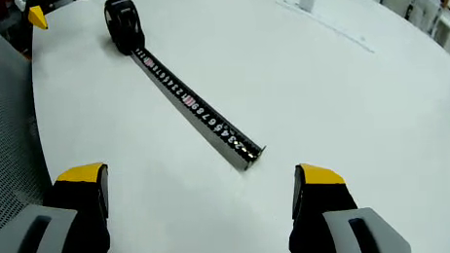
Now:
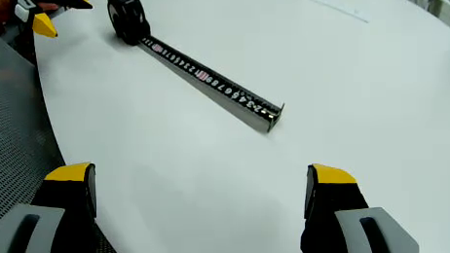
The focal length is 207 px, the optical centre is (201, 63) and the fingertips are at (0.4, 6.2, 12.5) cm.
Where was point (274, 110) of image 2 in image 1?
[255, 149]
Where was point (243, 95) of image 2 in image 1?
[226, 129]
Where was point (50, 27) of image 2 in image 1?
[42, 21]
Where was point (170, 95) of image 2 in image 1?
[155, 117]
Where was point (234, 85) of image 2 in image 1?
[219, 116]
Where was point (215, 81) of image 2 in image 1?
[201, 109]
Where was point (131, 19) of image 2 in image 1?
[126, 29]
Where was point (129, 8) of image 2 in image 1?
[124, 17]
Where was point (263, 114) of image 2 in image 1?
[243, 152]
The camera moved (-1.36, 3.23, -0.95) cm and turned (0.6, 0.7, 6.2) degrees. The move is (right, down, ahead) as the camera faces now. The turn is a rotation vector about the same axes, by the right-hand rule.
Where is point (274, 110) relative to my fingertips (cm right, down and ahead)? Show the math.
Match in image 1: (255, 149)
Lens distortion: too large to triangulate
Depth ≈ 18.9 cm
Right of the camera ≈ 7.1 cm
Down from the camera ≈ 4.6 cm
From the fingertips = (right, down, depth) − fingertips = (7.1, 4.6, 18.9) − (0.4, 6.2, 12.5) = (6.7, -1.6, 6.4) cm
Between the fingers? no
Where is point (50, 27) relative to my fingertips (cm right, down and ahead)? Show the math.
Match in image 1: (42, 21)
Lens distortion: too large to triangulate
Depth ≈ 23.3 cm
Right of the camera ≈ -21.5 cm
Down from the camera ≈ -5.1 cm
From the fingertips = (right, down, depth) − fingertips = (-21.5, -5.1, 23.3) − (0.4, 6.2, 12.5) = (-21.9, -11.3, 10.8) cm
Between the fingers? no
